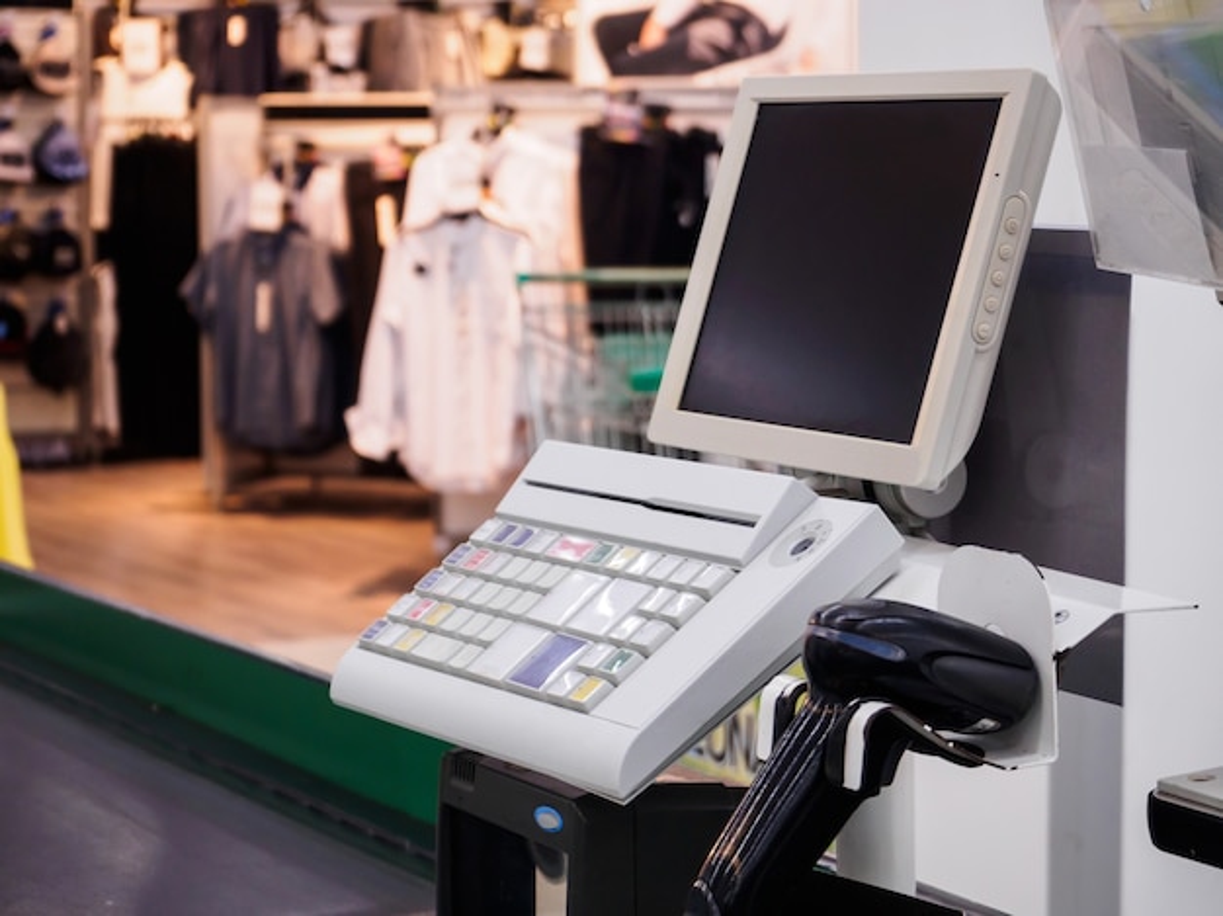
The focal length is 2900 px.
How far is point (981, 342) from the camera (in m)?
2.08
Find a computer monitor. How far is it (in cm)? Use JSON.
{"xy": [856, 270], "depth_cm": 214.6}
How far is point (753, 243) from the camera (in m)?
2.20
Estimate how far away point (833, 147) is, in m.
2.17
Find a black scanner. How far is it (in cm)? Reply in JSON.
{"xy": [919, 665], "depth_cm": 197.0}
